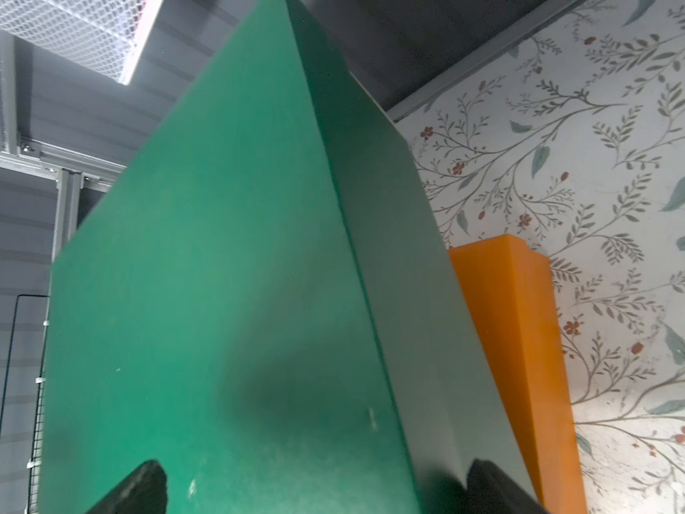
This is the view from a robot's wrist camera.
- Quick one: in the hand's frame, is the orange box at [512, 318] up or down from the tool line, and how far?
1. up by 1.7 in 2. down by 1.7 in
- 2. down by 1.7 in
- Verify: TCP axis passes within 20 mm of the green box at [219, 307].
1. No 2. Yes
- 1. No
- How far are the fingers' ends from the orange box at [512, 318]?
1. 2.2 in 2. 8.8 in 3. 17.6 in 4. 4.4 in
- 2. 8.8 in
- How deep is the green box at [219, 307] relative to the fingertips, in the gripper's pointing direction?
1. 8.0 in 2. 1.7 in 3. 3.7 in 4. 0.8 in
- 2. 1.7 in
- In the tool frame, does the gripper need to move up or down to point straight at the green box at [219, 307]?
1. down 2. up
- 2. up
